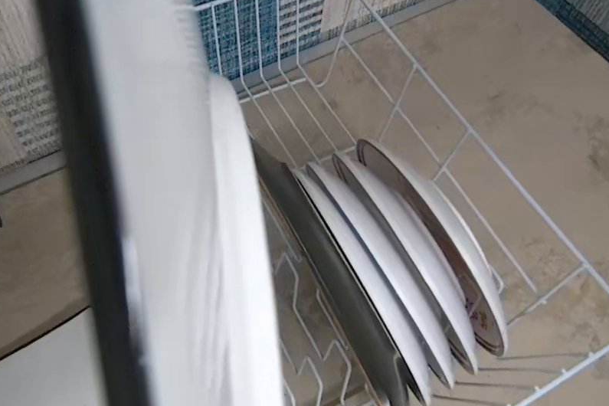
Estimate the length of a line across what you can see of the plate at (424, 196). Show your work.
Real size ~ 14.9 cm
Opposite edges: (384, 148), (507, 336)
Size in pixels = sqrt((507 - 384)**2 + (336 - 148)**2) = 225 px
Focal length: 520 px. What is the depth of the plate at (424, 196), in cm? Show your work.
Depth = focal length * real size / size in pixels = 520 * 14.9 / 225 = 34.4 cm
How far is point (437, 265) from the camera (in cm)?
33.3
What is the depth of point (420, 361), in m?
0.33
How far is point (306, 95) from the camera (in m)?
0.64
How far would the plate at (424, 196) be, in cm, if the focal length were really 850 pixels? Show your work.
Depth = focal length * real size / size in pixels = 850 * 14.9 / 225 = 56.3 cm
